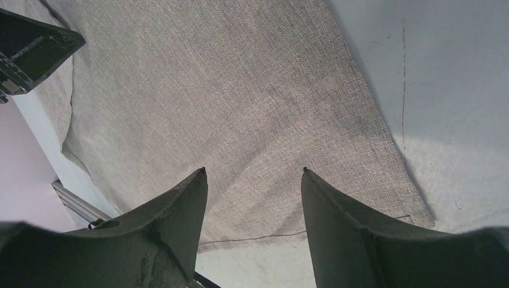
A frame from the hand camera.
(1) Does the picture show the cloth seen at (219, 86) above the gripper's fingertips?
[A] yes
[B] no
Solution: [A] yes
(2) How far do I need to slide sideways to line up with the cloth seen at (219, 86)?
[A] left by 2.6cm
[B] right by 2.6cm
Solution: [A] left by 2.6cm
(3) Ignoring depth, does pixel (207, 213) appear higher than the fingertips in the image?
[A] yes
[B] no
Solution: [B] no
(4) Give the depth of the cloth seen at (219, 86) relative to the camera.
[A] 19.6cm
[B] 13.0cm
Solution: [A] 19.6cm
